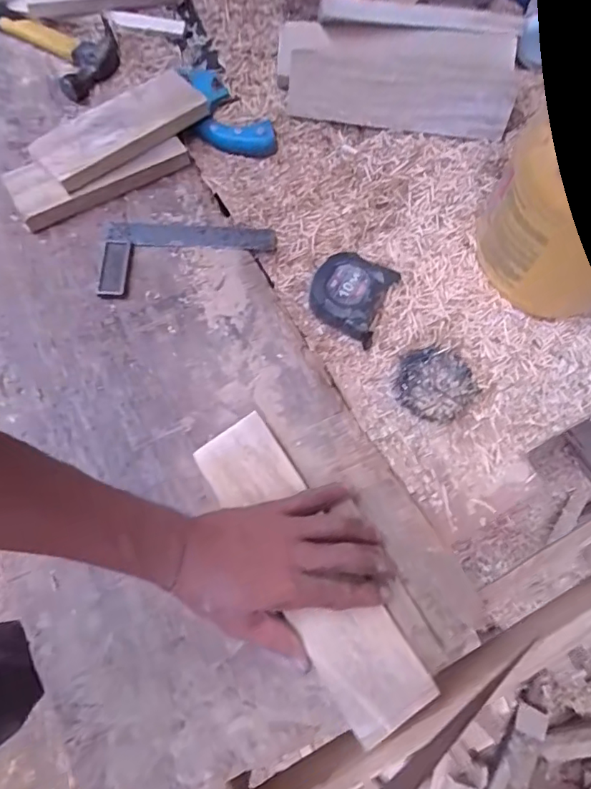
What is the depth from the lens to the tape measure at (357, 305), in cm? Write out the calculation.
Opposite edges: (365, 259), (334, 329)
True size parallel to the image plane ≈ 8.3 cm
Apparent size = √((365 - 334)² + (329 - 259)²) = 77 px
Focal length ≈ 520 px
Depth = focal length · true size / apparent size = 520 · 8.3 / 77 = 56.1 cm
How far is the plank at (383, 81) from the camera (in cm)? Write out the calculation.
Opposite edges: (277, 73), (517, 88)
True size parallel to the image plane ≈ 28.8 cm
Apparent size = √((517 - 277)² + (88 - 73)²) = 240 px
Depth = focal length · true size / apparent size = 520 · 28.8 / 240 = 62.4 cm
